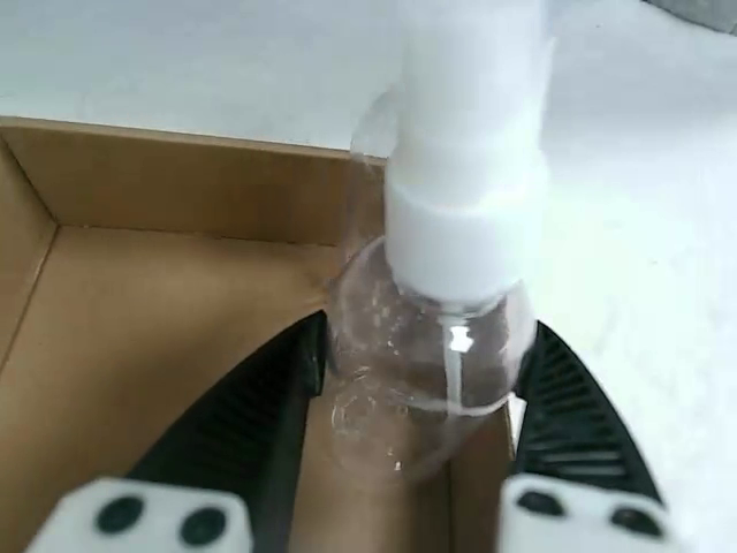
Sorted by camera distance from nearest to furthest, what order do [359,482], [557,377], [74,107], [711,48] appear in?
[557,377], [359,482], [74,107], [711,48]

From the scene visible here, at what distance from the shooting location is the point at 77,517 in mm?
71

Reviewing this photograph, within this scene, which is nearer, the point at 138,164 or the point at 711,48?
the point at 138,164

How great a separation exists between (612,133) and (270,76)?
17.5 centimetres

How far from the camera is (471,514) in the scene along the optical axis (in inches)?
5.78

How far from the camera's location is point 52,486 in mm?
154

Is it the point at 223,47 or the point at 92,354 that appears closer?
the point at 92,354

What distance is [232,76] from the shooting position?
0.834ft

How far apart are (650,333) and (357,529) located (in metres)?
0.14

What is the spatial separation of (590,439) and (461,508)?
0.08 m

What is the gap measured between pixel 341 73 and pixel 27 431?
0.673 ft

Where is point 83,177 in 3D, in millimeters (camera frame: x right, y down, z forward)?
(-101, -34, 178)

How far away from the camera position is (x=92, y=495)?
75 mm

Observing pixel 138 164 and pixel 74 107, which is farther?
pixel 74 107

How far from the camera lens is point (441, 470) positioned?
16.9cm

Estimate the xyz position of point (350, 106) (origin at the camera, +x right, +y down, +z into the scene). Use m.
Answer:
(-0.013, -0.083, 0.254)

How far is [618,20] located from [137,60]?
0.898 ft

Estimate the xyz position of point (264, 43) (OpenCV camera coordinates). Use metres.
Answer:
(-0.059, -0.121, 0.269)

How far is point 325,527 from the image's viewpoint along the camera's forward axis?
0.16 m

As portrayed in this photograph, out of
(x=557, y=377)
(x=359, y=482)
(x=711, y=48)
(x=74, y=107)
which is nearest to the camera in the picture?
(x=557, y=377)

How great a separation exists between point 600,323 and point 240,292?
141 mm

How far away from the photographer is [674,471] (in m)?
0.18

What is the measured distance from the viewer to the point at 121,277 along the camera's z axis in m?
0.19
